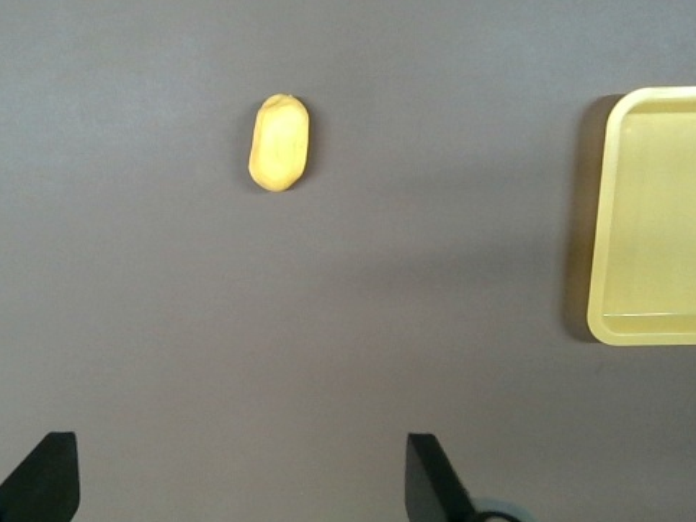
(1) For a two-finger grasp, how wide is the potato @ (280, 142)? [cm]
Solution: Around 5.7 cm.
(2) What is the distance between the potato @ (280, 142) and the tray @ (677, 209), measured point to point? [cm]
Solution: Around 41.0 cm.
(3) What's the span of the potato @ (280, 142) along its longest direction? [cm]
Solution: Around 9.4 cm.
